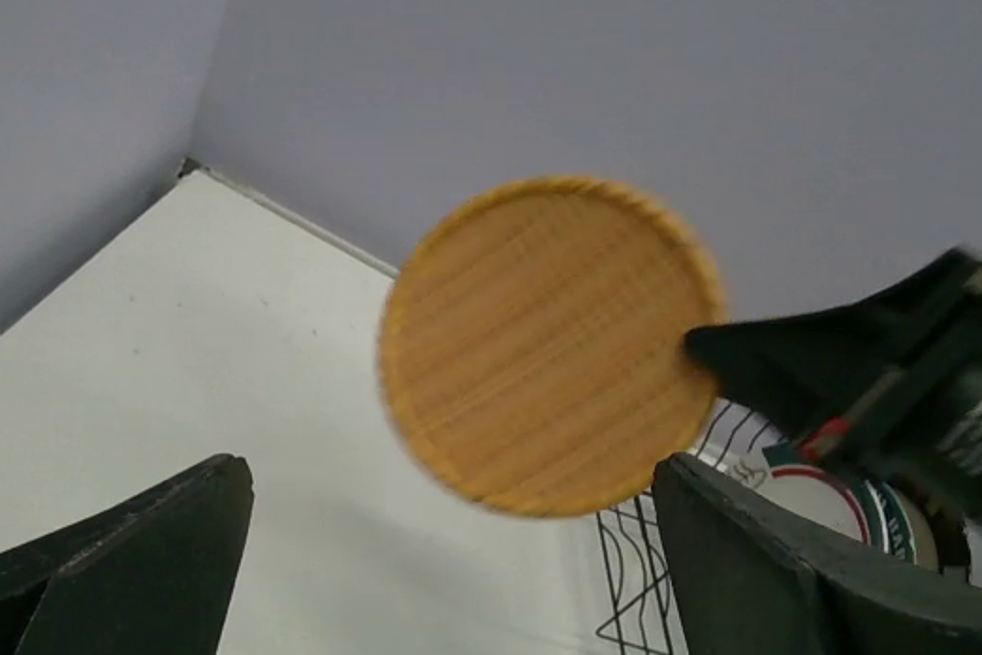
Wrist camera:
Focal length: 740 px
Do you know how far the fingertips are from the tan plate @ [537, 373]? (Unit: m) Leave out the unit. 0.219
